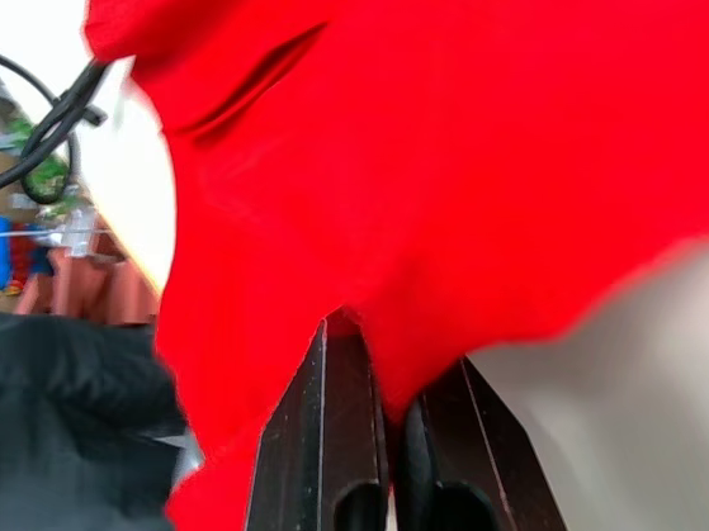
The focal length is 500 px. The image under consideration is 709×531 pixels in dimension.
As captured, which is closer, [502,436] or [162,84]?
[502,436]

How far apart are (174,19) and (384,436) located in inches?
6.03

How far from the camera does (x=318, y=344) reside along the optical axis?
7.1 centimetres

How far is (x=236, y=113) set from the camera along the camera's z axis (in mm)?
148

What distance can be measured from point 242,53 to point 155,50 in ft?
0.151

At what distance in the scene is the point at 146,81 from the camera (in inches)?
7.10

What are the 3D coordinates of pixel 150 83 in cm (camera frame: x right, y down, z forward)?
(-7.5, -6.7, 17.9)

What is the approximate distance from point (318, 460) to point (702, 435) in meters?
0.063

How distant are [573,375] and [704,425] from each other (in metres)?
0.020

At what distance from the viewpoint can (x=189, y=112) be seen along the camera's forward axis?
0.531 ft

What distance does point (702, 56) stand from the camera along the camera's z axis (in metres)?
0.086

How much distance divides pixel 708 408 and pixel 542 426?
0.025m

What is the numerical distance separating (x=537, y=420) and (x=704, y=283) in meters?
0.035

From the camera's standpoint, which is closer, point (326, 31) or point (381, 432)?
point (381, 432)

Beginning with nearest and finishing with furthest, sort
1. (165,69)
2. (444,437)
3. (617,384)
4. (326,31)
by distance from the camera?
1. (444,437)
2. (617,384)
3. (326,31)
4. (165,69)

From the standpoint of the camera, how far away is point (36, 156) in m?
0.242

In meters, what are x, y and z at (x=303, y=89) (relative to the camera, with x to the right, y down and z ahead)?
(-0.013, -0.046, 0.128)

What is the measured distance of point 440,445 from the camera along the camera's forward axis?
0.061 m

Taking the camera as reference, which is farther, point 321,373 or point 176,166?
point 176,166

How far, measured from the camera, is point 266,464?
63mm

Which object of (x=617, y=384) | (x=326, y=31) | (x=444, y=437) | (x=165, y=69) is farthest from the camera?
(x=165, y=69)

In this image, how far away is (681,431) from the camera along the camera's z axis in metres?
0.081

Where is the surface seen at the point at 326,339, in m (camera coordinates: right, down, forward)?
(-0.004, 0.010, 0.071)
